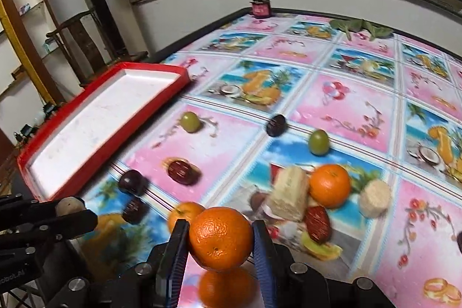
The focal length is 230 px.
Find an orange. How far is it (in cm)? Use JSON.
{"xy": [222, 239], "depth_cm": 10.6}
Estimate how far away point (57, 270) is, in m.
0.178
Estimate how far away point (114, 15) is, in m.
1.478
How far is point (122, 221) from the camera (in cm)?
21.3
